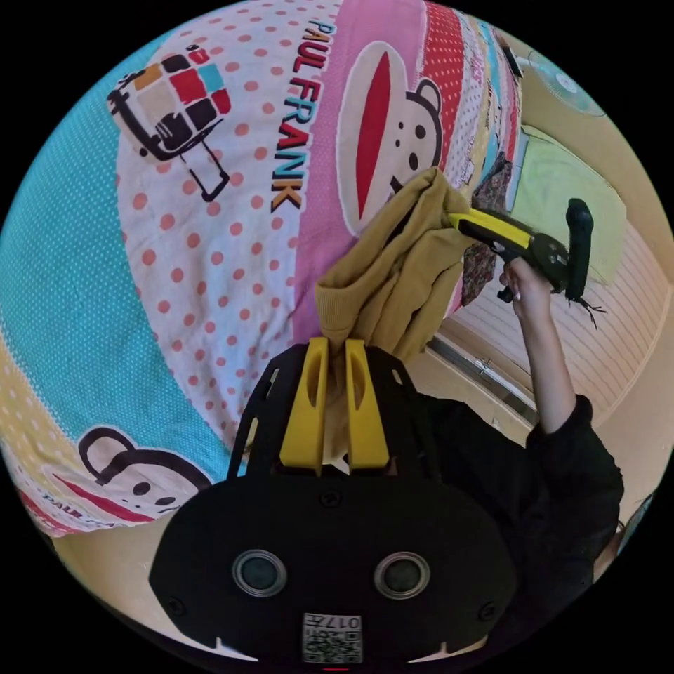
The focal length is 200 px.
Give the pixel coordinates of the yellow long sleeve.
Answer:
(393, 274)

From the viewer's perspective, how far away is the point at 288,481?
5.0 centimetres

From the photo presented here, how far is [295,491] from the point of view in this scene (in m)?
0.047

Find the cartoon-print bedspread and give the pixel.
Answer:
(210, 210)

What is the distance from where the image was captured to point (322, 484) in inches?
1.94
